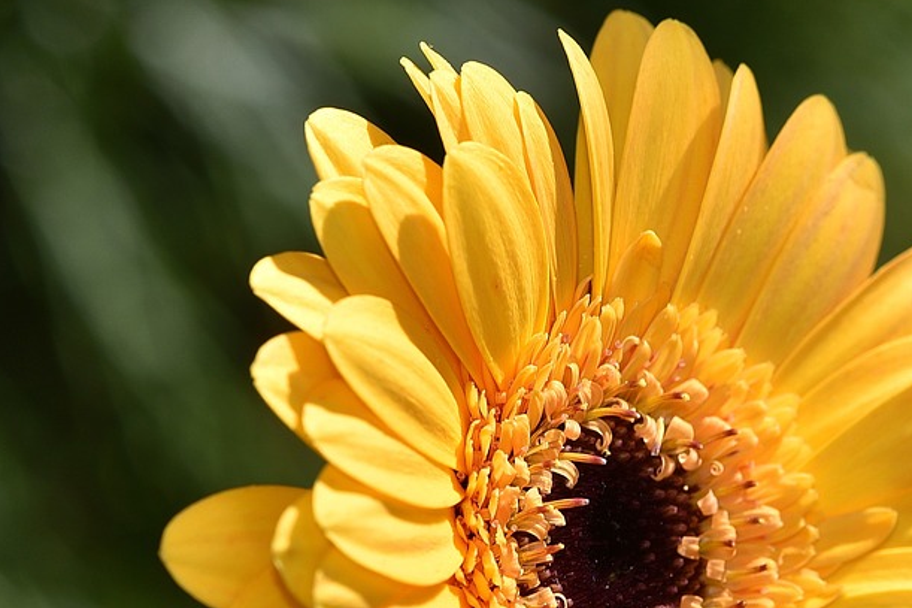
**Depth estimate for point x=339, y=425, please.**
I'd say 0.220m.

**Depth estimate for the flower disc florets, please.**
I'd say 0.256m.

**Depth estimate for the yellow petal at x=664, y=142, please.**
I'd say 0.243m.

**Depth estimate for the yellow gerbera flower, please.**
I'd say 0.256m.

